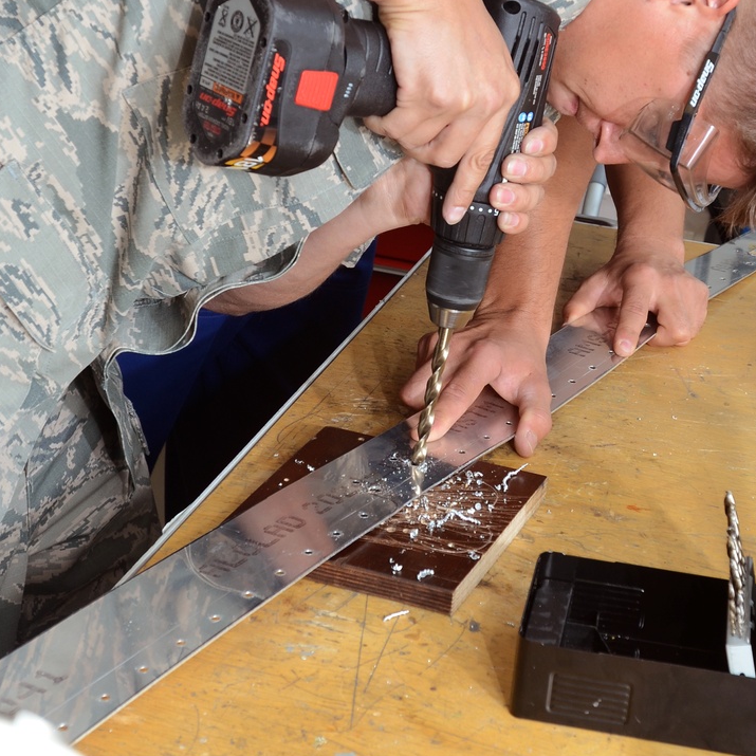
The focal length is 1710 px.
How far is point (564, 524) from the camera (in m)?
0.935
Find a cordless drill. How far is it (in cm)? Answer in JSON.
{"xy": [336, 76], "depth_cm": 85.2}
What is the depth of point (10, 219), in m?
0.927
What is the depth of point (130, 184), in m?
0.952
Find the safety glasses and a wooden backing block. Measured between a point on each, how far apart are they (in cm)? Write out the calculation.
Safety glasses: pixel (679, 131), depth: about 102.4 cm
Wooden backing block: pixel (424, 528), depth: about 90.3 cm
Gap in the image plane: about 26.3 cm
Depth gap = 102.4 - 90.3 = 12.1 cm
Total distance = sqrt(gap in the image plane^2 + depth gap^2) = sqrt(26.3^2 + 12.1^2) = 28.9 cm
